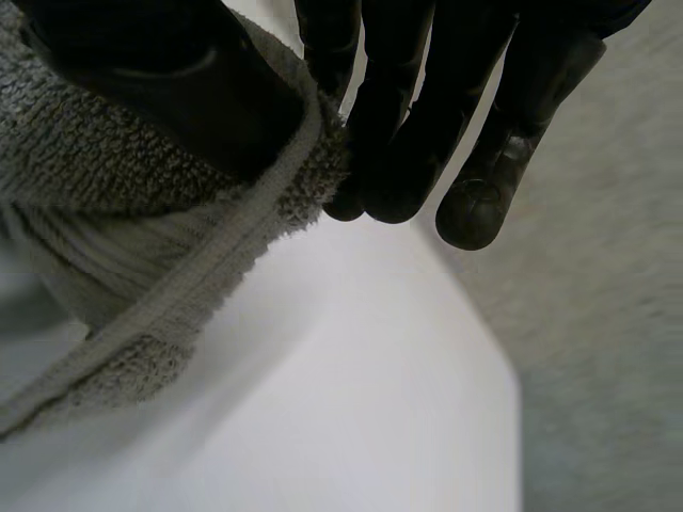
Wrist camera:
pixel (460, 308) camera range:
635 mm
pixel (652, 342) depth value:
575 mm
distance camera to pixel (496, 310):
657 mm
